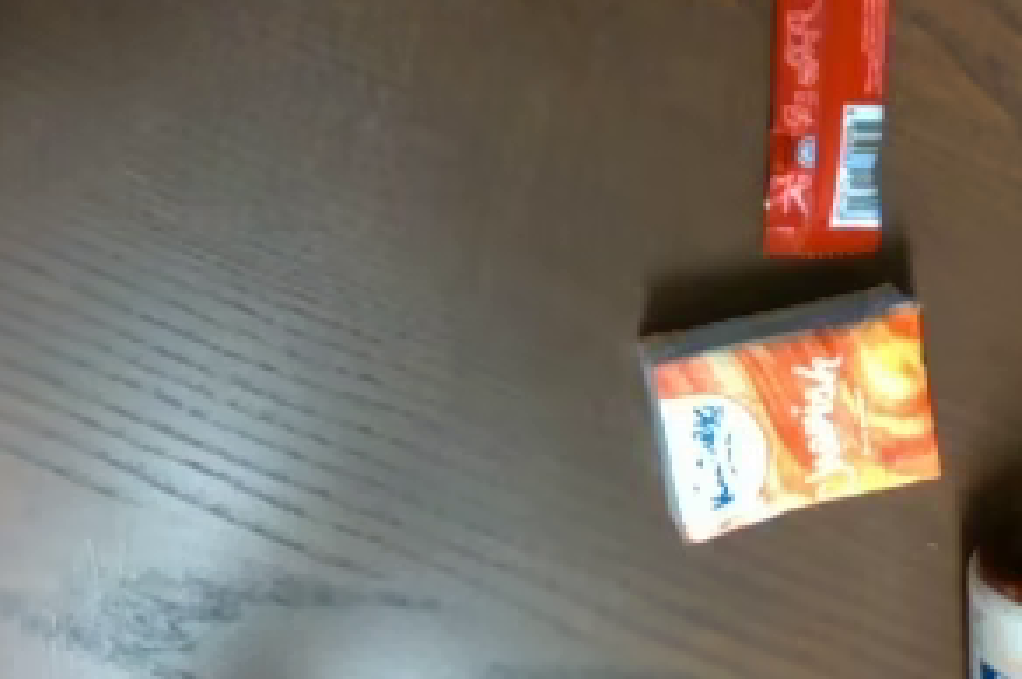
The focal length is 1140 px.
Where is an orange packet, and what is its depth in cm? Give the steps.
Position in the image: (789, 390)
Opposite edges: (664, 441), (924, 386)
Size in the image = sqrt((924 - 664)^2 + (441 - 386)^2) = 266 px
True size ≈ 7.0 cm
Depth = focal length * true size / size in the image = 1140 * 7.0 / 266 = 30.0 cm
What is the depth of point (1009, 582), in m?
0.311
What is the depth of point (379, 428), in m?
0.310
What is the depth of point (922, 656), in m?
0.359
